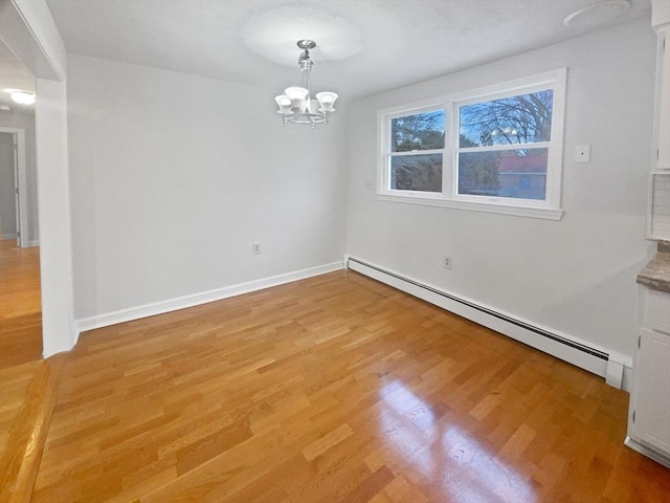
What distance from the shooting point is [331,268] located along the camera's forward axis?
474 cm

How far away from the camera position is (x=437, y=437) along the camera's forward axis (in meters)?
1.82

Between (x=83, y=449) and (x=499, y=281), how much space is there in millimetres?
3070

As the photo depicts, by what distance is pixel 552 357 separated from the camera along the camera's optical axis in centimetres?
260

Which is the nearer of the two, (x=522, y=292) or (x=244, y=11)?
(x=244, y=11)

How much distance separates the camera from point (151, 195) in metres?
3.21

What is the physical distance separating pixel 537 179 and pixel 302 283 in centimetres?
271

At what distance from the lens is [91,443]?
1.76 metres

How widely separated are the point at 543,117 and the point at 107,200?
3666 millimetres

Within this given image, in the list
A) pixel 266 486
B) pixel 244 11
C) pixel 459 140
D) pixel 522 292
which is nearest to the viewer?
pixel 266 486

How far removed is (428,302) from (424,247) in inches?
22.8

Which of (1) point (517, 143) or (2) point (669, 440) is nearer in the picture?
(2) point (669, 440)

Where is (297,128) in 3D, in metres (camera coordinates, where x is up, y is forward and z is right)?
(1.45, 4.06, -0.44)

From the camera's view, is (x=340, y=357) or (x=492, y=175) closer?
(x=340, y=357)

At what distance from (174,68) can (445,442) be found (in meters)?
3.55

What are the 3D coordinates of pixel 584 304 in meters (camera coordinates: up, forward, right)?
(-0.38, 2.46, 1.78)

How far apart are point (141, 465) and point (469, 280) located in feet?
9.26

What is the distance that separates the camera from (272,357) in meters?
2.60

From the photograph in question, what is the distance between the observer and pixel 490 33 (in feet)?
7.53

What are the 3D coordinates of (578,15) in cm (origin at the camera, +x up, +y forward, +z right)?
(137, 201, 142)

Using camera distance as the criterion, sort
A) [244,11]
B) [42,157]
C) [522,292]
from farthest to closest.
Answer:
[522,292]
[42,157]
[244,11]

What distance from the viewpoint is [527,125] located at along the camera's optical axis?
2.79 metres

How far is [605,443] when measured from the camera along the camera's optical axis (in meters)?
1.77
